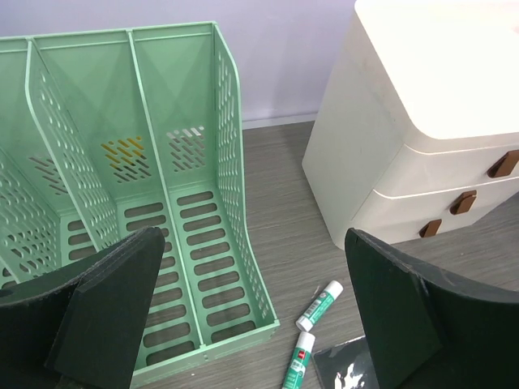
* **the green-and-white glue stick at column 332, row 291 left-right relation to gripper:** right
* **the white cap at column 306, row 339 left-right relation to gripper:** right
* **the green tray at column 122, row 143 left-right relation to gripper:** left
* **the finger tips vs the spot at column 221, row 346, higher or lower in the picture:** higher
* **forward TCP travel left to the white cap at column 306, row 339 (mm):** 33
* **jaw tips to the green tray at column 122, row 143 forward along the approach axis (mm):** 221
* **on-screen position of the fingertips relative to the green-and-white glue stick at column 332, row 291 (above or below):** above
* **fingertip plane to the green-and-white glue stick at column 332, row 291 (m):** 0.094
